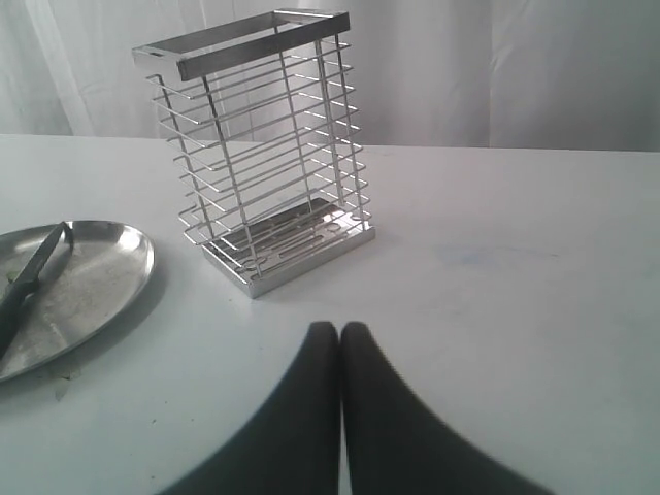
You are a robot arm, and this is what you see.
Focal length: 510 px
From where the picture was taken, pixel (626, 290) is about 0.42 metres away.
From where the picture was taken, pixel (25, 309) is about 0.48 metres away.
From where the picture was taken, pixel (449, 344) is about 0.38 metres away.
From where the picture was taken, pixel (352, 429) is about 0.07 metres away.
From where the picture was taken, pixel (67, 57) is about 1.00 metres away.
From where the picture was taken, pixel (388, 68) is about 0.78 metres away.
